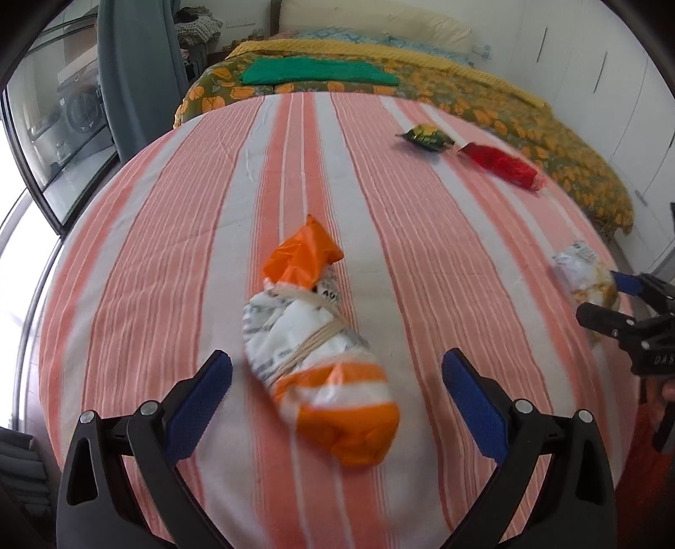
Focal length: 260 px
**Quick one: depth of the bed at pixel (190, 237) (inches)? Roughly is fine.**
6 in or so.

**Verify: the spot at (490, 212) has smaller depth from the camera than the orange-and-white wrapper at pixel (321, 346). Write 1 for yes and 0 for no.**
0

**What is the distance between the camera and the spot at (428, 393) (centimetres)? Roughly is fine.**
11 cm or so.

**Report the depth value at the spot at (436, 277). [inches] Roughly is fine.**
About 6 in from the camera.

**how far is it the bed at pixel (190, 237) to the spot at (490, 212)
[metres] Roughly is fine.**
Approximately 0.26 m.

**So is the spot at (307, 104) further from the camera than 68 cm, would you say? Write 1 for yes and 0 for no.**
0

